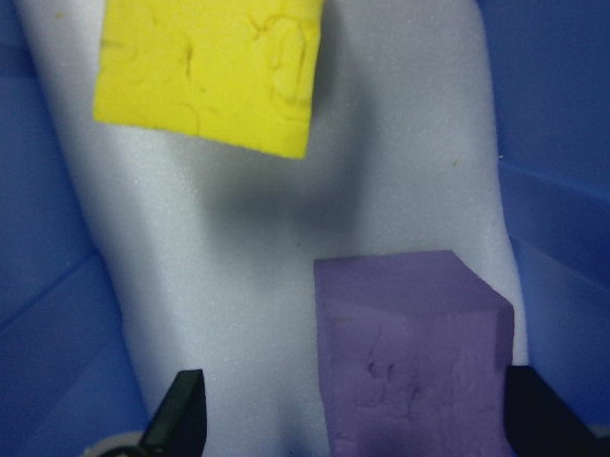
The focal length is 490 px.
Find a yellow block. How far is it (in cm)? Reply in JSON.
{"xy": [215, 45], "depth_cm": 13.1}
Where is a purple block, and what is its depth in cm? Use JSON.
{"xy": [411, 353], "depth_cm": 15.0}
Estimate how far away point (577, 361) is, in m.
0.18
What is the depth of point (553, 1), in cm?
14.5
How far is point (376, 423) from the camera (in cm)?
15.5
